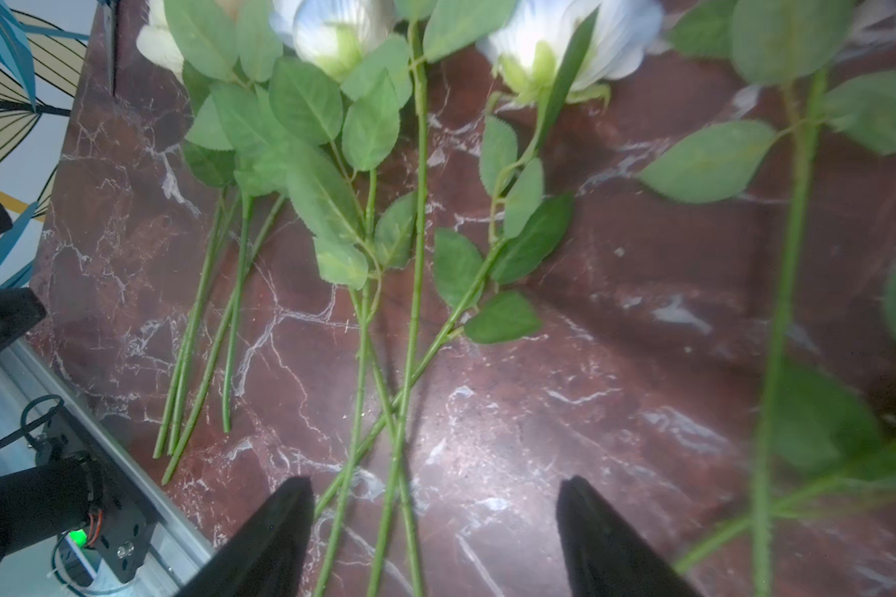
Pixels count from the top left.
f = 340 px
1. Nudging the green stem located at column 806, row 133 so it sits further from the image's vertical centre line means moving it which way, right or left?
right
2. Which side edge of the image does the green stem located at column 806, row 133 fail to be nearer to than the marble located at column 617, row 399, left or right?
left
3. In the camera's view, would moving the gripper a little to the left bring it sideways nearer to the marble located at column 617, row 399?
no
